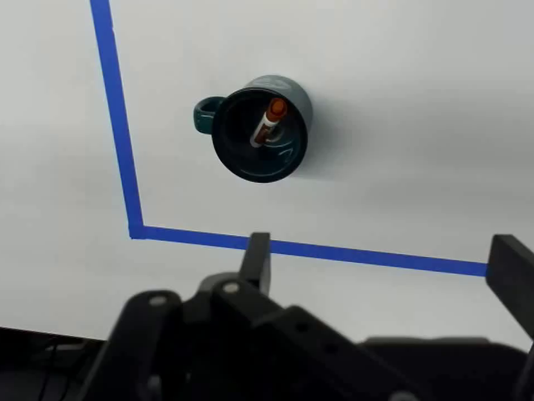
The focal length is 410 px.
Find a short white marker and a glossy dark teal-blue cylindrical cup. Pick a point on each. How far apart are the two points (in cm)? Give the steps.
Short white marker: pixel (265, 127), depth ≈ 42.6 cm
Glossy dark teal-blue cylindrical cup: pixel (237, 152), depth ≈ 45.3 cm
Offset in the image plane ≈ 4.1 cm
Depth offset = 45.3 − 42.6 = 2.7 cm
Distance = √(offset in the image plane² + depth offset²) = √(4.1² + 2.7²) = 4.9 cm
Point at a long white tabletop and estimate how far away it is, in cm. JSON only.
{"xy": [416, 206], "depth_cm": 54.4}
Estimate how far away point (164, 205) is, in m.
0.595
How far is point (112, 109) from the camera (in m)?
0.533
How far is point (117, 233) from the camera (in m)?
0.632
